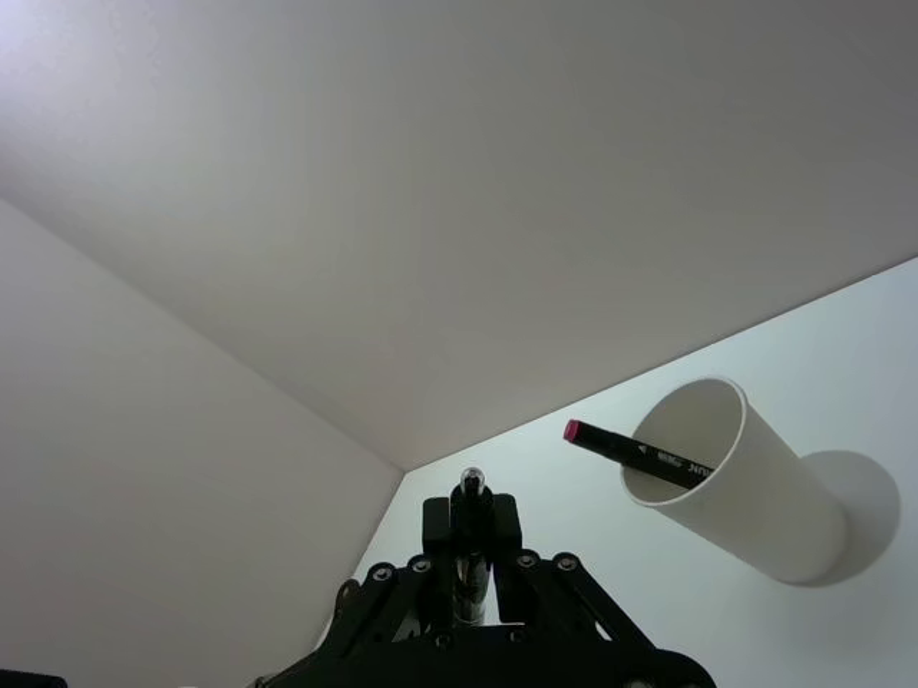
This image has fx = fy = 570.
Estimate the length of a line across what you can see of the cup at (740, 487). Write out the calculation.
Physical span: about 7.1 cm
Endpoints: (710, 543), (772, 430)
Span in the image = sqrt((772 - 710)^2 + (543 - 430)^2) = 129 px
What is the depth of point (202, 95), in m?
0.57
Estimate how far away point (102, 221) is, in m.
0.82
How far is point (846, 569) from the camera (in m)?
0.32
